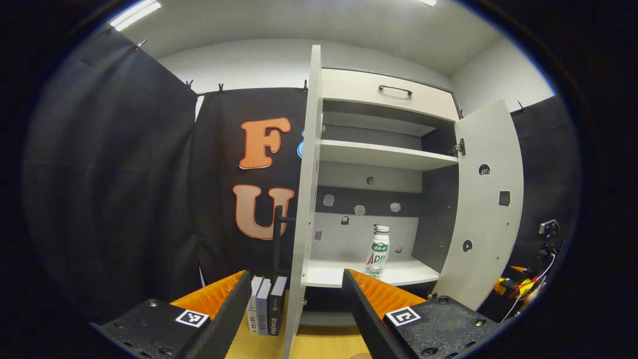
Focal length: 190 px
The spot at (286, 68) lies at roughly 41.9 in from the camera.
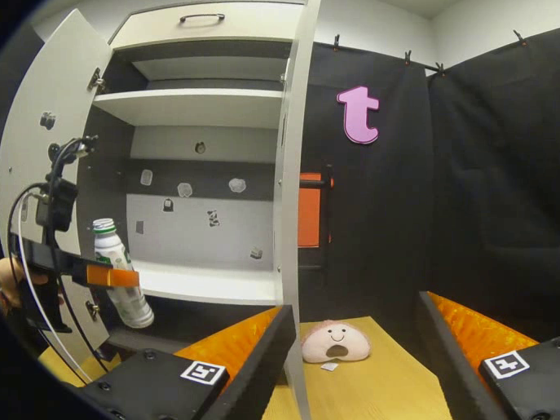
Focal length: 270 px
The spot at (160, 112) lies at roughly 24.1 in from the camera.
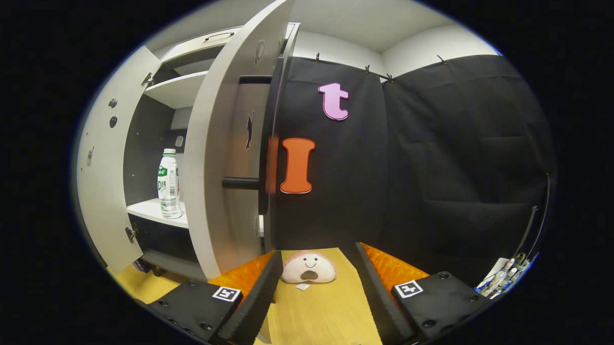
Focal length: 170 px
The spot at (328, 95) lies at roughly 33.1 in from the camera.
